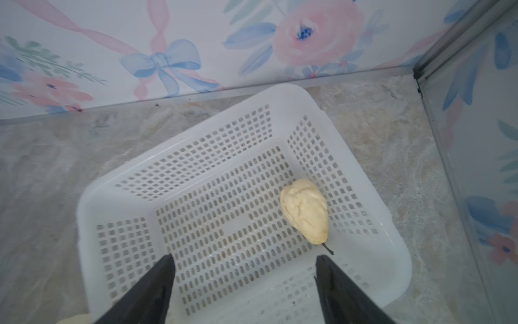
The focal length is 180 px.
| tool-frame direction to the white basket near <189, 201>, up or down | down |
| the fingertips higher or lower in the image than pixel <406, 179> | lower |
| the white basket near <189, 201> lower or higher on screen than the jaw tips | higher |
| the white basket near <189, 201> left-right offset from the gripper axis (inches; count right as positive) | -4.3 |
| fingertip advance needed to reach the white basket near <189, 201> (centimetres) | 20.3 |
